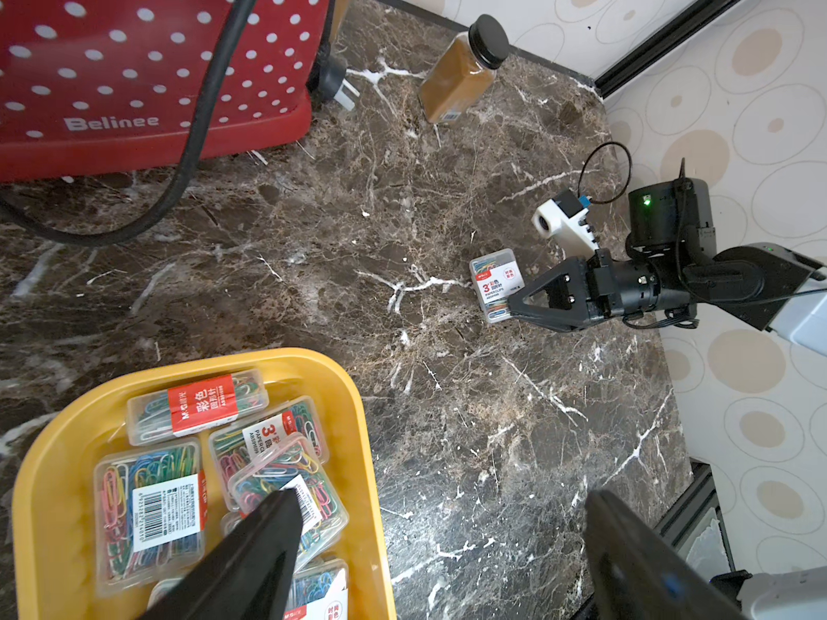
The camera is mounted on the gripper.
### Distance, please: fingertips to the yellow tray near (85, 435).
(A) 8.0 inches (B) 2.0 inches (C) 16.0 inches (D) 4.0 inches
A

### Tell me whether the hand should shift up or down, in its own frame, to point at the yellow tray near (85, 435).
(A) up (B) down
B

